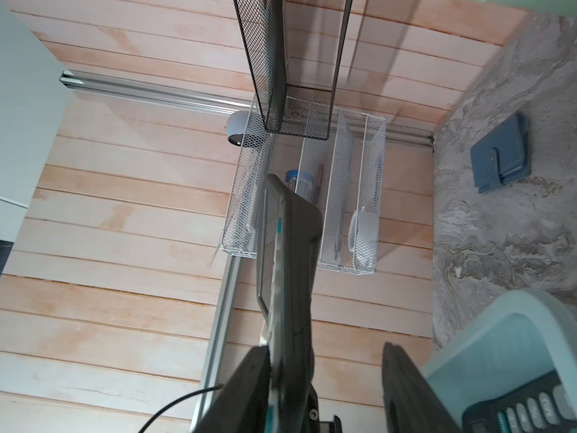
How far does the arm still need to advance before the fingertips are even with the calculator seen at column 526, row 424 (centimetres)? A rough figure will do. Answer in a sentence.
The approach depth from the fingertips to the calculator seen at column 526, row 424 is about 5cm.
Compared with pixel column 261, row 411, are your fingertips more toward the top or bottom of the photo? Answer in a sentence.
The fingertips are nearer the top of the photo than pixel column 261, row 411.
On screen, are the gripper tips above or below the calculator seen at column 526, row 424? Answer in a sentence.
In the picture, the gripper tips are above the calculator seen at column 526, row 424.
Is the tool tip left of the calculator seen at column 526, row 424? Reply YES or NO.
YES.
